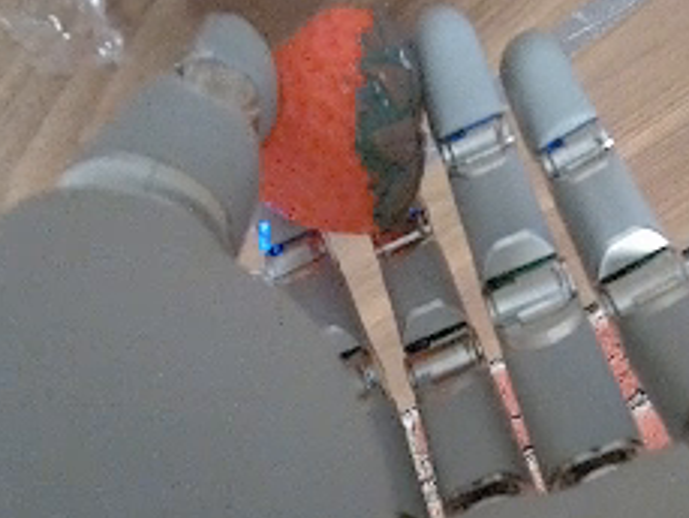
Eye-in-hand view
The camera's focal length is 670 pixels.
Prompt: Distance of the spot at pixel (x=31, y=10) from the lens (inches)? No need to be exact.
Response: 7

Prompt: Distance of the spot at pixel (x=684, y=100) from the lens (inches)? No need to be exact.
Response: 11

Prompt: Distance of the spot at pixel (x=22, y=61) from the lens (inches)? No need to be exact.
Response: 7

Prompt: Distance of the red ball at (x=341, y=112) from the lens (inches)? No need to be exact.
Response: 5

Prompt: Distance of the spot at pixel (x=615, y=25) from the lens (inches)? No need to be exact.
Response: 9

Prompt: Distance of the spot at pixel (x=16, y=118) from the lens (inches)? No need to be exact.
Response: 7

